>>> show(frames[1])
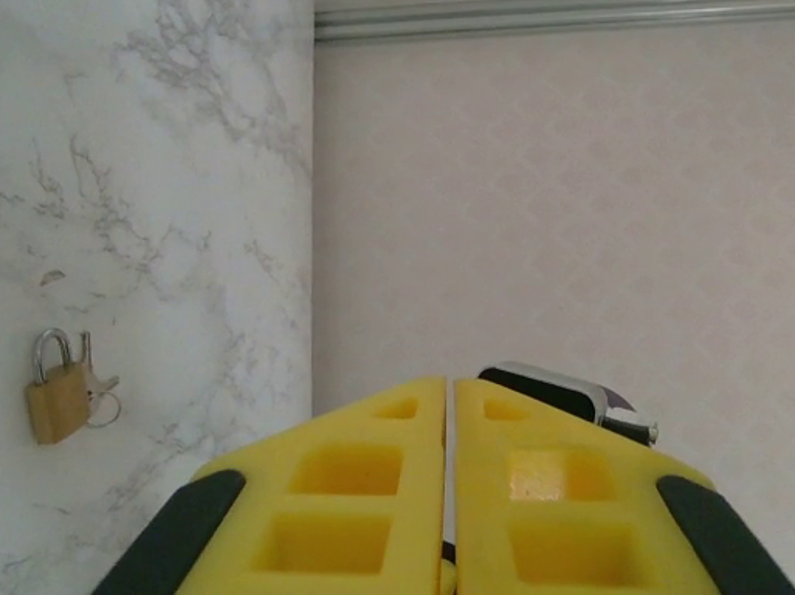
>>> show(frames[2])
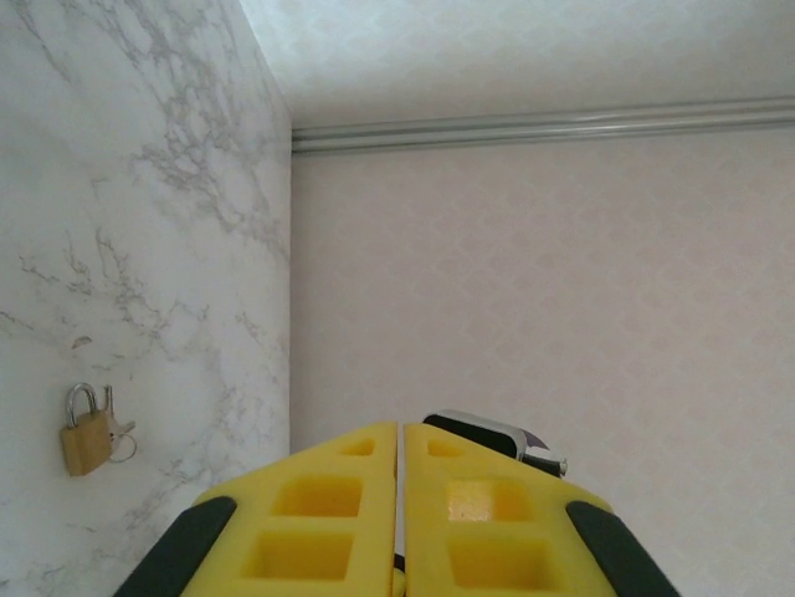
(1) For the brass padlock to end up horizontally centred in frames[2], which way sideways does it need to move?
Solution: right
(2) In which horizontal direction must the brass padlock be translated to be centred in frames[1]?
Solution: right
